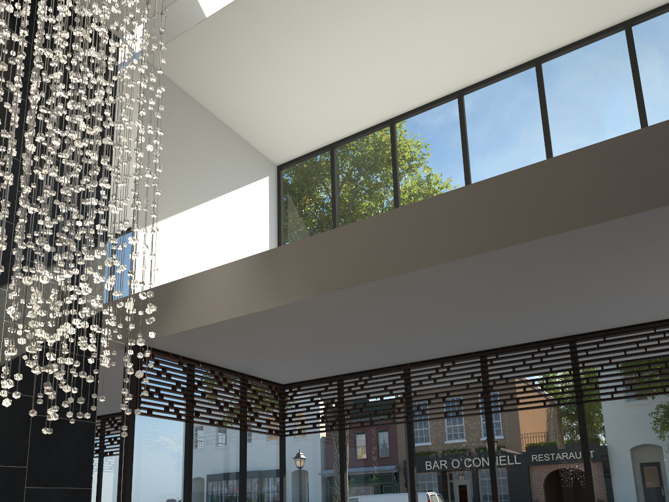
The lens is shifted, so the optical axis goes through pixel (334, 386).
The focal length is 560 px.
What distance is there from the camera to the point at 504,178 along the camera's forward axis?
3566 millimetres

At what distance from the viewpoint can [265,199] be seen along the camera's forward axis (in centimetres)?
749

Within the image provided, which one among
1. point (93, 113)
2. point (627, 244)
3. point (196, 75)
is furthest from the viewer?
point (196, 75)

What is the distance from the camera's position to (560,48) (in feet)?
19.5

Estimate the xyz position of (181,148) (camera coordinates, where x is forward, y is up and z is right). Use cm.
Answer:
(623, 263, -169)

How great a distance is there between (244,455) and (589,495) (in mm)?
3551

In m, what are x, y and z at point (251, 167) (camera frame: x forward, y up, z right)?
(7.33, 2.85, -1.07)

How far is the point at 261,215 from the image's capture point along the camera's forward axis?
289 inches

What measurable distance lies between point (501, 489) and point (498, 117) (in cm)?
404

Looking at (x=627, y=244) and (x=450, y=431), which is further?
(x=450, y=431)

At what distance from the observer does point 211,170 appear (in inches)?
260

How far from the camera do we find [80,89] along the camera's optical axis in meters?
3.26

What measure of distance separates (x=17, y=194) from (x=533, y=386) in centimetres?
483

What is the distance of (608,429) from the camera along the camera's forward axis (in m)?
5.12

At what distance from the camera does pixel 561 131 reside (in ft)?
19.1

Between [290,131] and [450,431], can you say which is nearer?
[450,431]

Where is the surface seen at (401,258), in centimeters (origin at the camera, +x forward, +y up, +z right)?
(386, 88, 46)

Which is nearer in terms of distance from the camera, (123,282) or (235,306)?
(235,306)

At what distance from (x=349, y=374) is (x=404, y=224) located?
2.89 metres

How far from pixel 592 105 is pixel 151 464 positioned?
5.62 m

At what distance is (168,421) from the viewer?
5532mm

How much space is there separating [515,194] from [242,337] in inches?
105

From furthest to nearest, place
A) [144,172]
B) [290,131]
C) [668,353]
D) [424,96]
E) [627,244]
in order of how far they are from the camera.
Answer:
1. [290,131]
2. [424,96]
3. [144,172]
4. [668,353]
5. [627,244]
